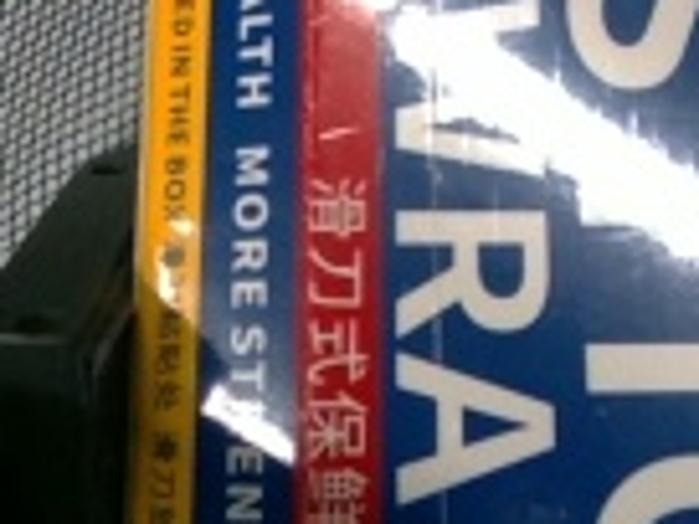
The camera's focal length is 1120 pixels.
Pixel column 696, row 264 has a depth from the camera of 7.5 centimeters.
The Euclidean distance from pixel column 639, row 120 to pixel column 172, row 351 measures 3.6 centimeters.
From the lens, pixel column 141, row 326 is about 7.7 centimeters away.
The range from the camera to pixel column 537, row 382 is 7.4 centimeters.
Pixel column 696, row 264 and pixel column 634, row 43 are 1.6 centimeters apart.
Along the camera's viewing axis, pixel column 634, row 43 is 7.7 centimeters out.
